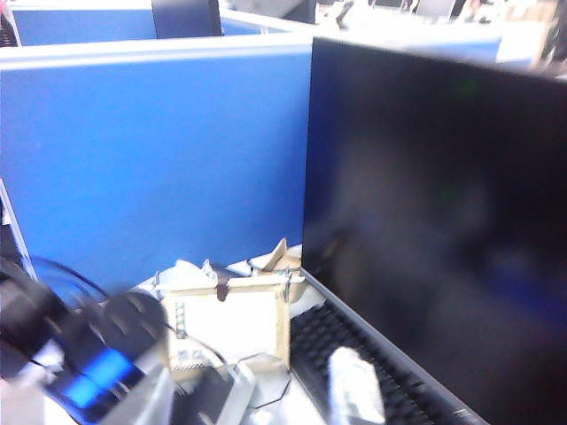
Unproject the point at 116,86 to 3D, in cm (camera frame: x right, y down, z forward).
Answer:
(-26.6, -19.3, 62.7)

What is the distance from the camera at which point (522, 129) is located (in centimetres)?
31.7

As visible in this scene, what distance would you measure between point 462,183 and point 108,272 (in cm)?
65.4

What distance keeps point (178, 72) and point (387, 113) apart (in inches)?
15.37

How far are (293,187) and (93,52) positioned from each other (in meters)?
0.448

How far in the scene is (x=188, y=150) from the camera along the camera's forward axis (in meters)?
0.729

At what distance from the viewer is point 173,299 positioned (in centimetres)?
61.4

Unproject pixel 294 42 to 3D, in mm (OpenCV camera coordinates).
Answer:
(11, -303, 729)

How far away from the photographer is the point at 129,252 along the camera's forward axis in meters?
0.769

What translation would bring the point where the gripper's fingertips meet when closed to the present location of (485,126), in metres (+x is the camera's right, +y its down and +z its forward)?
(0.174, -0.109, 0.245)

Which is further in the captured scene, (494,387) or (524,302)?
(494,387)

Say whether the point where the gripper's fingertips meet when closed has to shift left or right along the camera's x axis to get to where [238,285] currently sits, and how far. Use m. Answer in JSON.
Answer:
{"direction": "left", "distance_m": 0.068}

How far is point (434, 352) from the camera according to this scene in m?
0.470

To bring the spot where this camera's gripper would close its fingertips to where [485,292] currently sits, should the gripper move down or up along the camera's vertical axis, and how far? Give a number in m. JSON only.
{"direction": "down", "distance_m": 0.041}

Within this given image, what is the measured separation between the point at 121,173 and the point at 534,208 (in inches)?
24.04

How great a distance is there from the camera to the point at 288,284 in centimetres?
63.5

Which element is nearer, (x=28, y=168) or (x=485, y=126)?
(x=485, y=126)

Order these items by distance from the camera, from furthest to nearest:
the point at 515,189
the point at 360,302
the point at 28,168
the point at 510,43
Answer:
the point at 510,43
the point at 28,168
the point at 360,302
the point at 515,189

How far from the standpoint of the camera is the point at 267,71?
0.728m

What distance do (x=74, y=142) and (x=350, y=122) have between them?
44.1 centimetres

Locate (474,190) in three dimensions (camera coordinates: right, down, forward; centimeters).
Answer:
(16.8, -1.8, 36.7)

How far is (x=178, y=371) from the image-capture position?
2.046 feet

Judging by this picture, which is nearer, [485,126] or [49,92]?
[485,126]

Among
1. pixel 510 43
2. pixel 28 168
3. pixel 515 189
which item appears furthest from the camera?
pixel 510 43

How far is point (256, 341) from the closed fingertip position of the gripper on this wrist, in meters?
0.563

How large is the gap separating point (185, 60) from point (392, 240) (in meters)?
0.442

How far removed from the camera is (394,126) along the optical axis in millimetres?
418
